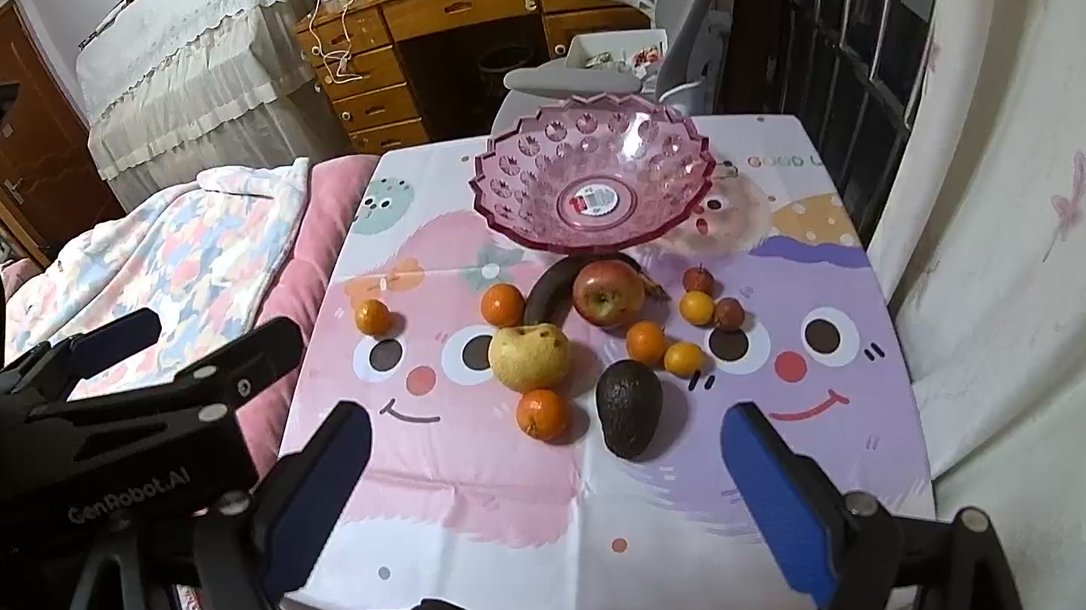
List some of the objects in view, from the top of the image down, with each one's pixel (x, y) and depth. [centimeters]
- white storage box: [622, 46], 108.6 cm
- pink glass bowl: [601, 172], 59.2 cm
- red apple: [611, 292], 41.8 cm
- dark banana: [545, 301], 46.2 cm
- yellow pear: [524, 359], 38.8 cm
- dark green avocado: [629, 394], 36.0 cm

